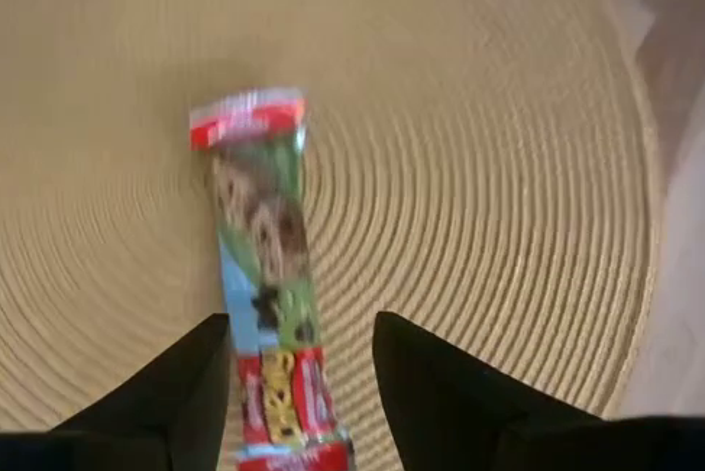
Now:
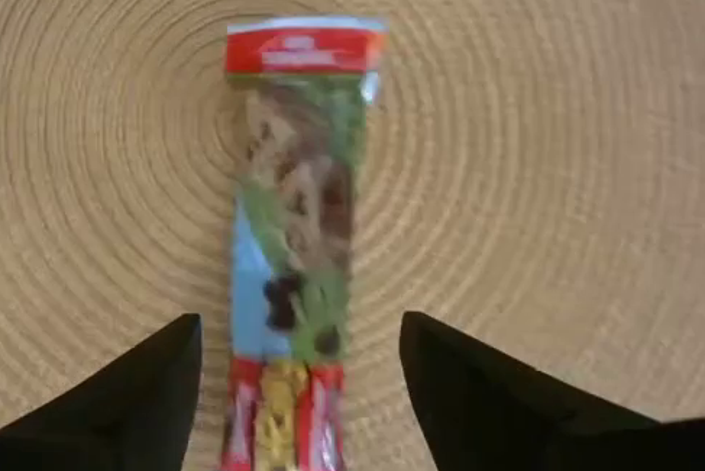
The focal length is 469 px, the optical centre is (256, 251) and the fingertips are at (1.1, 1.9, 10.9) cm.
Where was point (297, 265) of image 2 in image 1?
[271, 279]
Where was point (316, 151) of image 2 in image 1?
[270, 193]
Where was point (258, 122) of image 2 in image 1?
[224, 181]
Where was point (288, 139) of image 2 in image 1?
[248, 189]
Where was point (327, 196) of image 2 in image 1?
[284, 225]
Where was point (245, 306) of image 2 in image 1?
[239, 317]
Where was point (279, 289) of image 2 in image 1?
[262, 300]
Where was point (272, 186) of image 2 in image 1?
[243, 227]
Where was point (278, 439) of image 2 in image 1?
[283, 410]
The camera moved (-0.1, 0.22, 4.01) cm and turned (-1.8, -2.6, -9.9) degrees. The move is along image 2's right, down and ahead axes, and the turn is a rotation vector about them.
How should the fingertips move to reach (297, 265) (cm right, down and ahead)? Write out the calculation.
In image 1: (271, 279)
Lens distortion: small, but the shift is too small to rely on once the turn is undone
Depth ≈ 12.1 cm
Right of the camera = (x - centre x) × depth / focal length = (297 - 256) × 12.1 / 469 = 1.1 cm
Down from the camera = (y - centre y) × depth / focal length = (265 - 251) × 12.1 / 469 = 0.4 cm
Offset = (right, down, depth) - fingertips = (1.1, 0.4, 12.1) - (1.1, 1.9, 10.9) = (0.0, -1.5, 1.2) cm
Is that point where the fingertips would close? no
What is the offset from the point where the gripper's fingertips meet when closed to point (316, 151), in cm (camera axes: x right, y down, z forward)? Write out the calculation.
In image 1: (270, 193)
Lens distortion: small
Without the rotation = (270, 193) rotated by (1.8, 2.6, 9.9) degrees = (302, 183)
Shift in y = 183 - 151 = 32 px
Pixels from centre = 183 - 251 = -68 px
Depth = (focal length × move down - pixels from centre × move ahead) / shift = (469 × 0.22 - (-68) × 4.01) / 32 = (103.18 - (-272.68)) / 32 = 375.86 / 32 = 11.7 cm
Right of the camera = (x - centre x) × depth / focal length = (316 - 256) × 11.7 / 469 = 1.5 cm
Down from the camera = (y - centre y) × depth / focal length = (151 - 251) × 11.7 / 469 = -2.5 cm
Offset = (right, down, depth) - fingertips = (1.5, -2.5, 11.7) - (1.1, 1.9, 10.9) = (0.4, -4.4, 0.8) cm
Is that point where the fingertips would close? no
